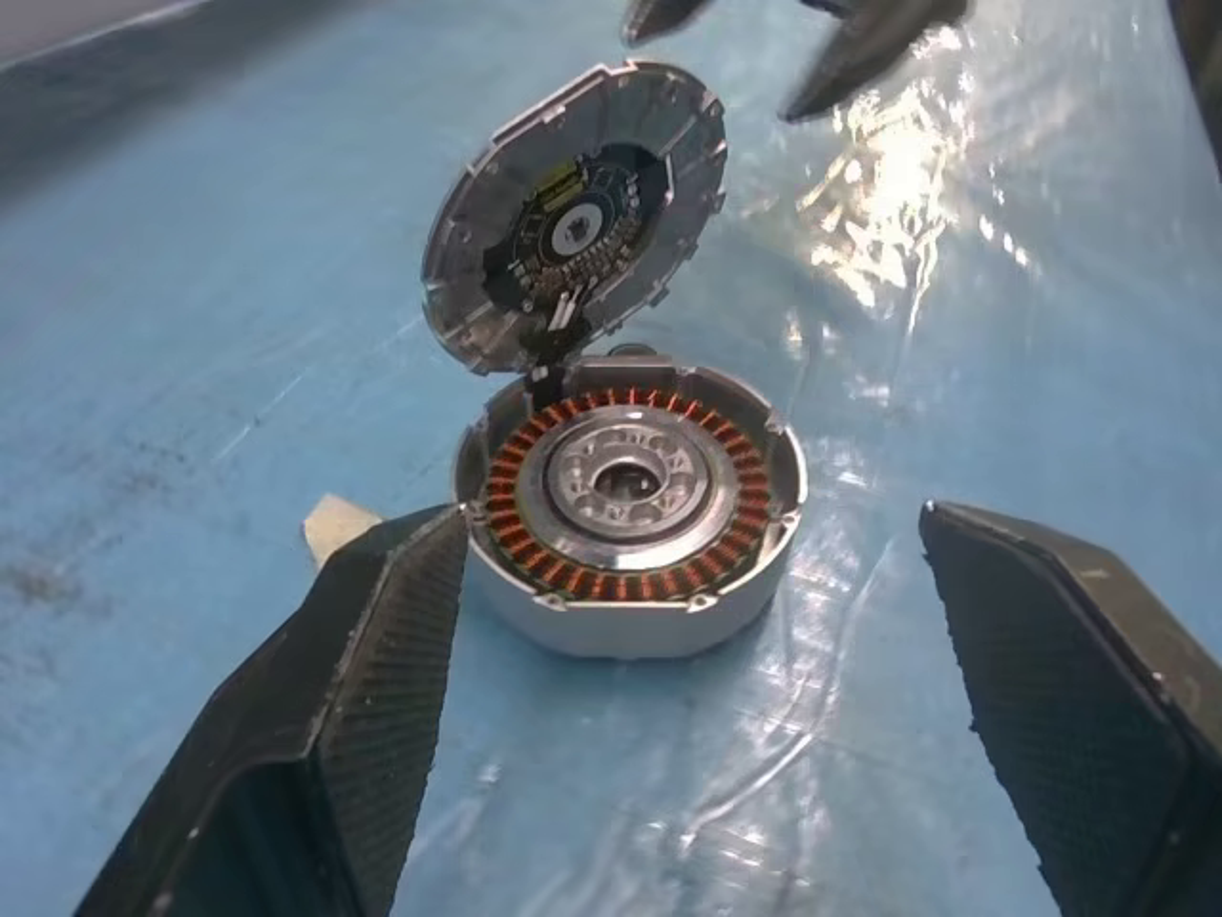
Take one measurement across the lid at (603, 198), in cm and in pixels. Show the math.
Actual size ≈ 8.9 cm
Edges: (426, 312), (722, 123)
Apparent size = √((722 − 426)² + (312 − 123)²) = 351 px
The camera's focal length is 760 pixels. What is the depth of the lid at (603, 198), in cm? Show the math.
Distance = focal length × actual size ÷ apparent size = 760 × 8.9 ÷ 351 = 19.3 cm
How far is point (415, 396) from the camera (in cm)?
26.8
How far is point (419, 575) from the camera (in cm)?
8.5
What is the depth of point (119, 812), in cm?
17.7
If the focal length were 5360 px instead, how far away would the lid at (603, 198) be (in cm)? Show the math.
Distance = focal length × actual size ÷ apparent size = 5360 × 8.9 ÷ 351 = 135.9 cm
